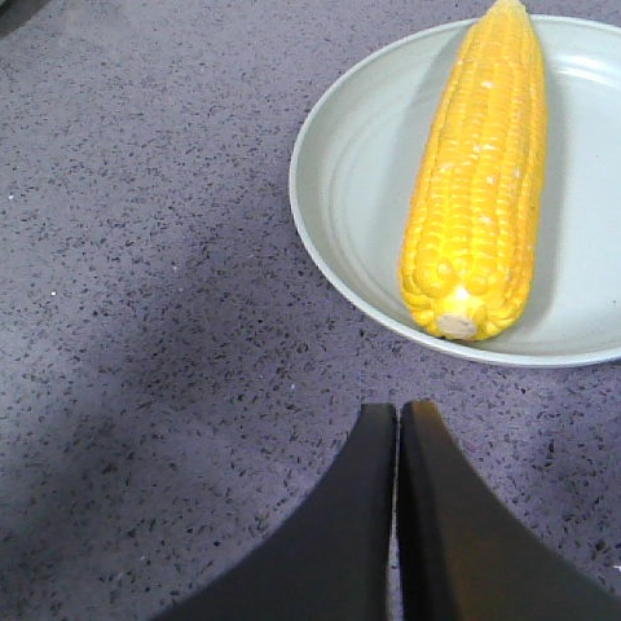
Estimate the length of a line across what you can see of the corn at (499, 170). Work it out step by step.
Real span ≈ 4.6 cm
Endpoints: (422, 162), (542, 175)
Span in the image = √((542 − 422)² + (175 − 162)²) = 121 px
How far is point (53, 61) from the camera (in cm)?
36.3
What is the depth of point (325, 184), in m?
0.279
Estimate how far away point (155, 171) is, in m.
0.308
